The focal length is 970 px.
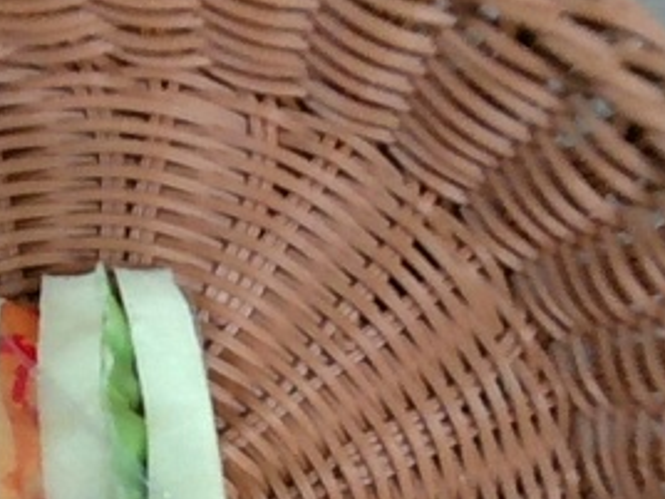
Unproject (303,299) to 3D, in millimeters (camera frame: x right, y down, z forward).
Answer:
(-6, 10, 201)

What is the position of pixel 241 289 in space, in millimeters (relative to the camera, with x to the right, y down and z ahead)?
(-19, 8, 199)

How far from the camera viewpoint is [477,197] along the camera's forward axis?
7.82 inches

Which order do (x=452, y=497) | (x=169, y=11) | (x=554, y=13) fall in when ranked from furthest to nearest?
1. (x=452, y=497)
2. (x=169, y=11)
3. (x=554, y=13)

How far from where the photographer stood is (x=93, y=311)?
0.576 ft

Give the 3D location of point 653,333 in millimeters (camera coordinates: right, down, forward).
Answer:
(59, 16, 189)

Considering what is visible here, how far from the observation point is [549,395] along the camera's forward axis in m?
0.211

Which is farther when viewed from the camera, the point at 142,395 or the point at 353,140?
the point at 353,140

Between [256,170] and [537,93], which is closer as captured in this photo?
[537,93]

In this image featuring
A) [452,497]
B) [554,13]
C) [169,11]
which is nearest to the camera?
[554,13]

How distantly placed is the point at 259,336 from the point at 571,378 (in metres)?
0.065

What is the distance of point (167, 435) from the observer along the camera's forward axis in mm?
160

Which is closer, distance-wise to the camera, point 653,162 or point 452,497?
point 653,162

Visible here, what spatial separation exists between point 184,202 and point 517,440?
0.086 metres

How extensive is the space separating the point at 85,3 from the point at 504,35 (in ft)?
0.249

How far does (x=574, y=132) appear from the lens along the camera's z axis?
6.89 inches

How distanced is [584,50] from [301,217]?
0.063 m

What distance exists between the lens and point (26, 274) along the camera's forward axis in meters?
0.198

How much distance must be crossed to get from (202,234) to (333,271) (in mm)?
28

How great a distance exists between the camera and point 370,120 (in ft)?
0.642

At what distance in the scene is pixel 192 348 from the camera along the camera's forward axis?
174 millimetres

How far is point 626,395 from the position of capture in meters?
0.199

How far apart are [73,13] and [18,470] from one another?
3.44 inches
